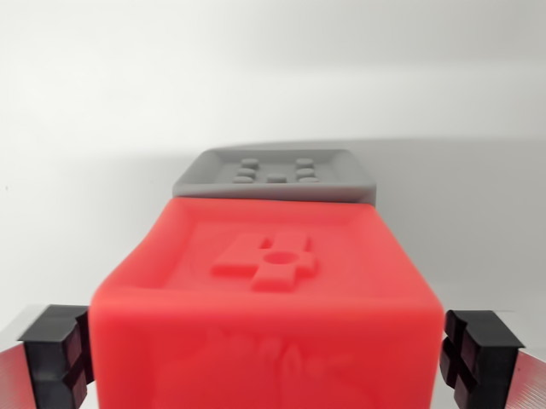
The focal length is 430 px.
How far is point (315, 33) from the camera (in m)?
0.148
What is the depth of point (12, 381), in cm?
8.4
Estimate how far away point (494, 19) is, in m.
0.147
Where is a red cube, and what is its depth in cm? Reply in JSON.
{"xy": [249, 304], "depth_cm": 6.8}
